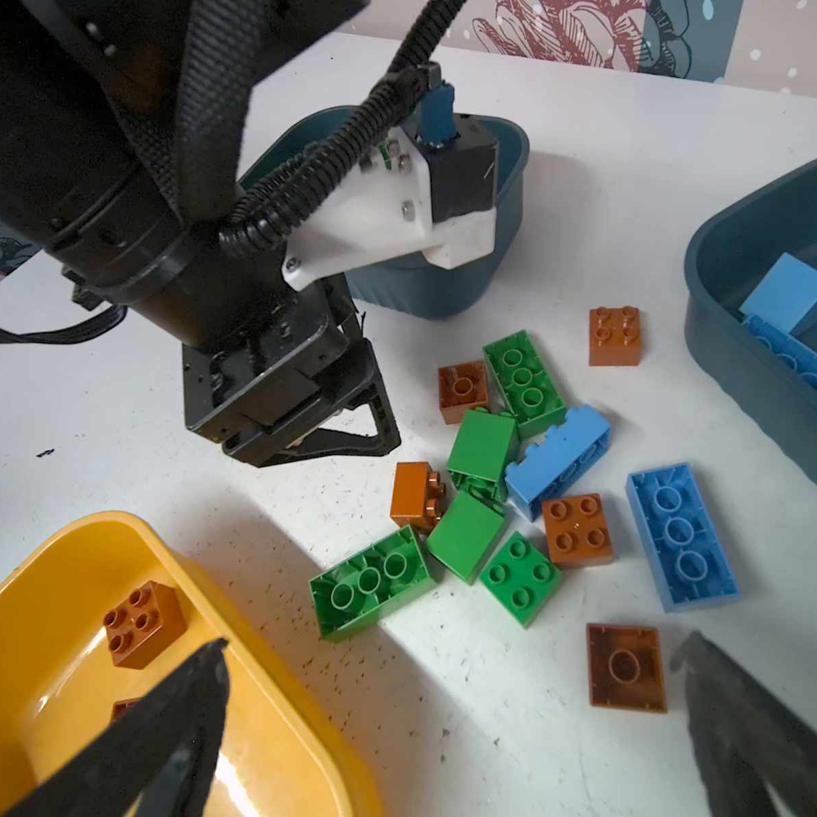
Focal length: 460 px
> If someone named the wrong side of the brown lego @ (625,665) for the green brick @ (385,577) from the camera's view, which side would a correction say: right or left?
left
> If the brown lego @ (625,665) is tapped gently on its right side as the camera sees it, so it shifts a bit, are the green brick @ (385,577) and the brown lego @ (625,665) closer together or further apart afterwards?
closer together
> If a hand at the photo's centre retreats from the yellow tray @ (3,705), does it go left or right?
right
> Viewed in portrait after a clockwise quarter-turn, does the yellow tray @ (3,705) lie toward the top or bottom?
top
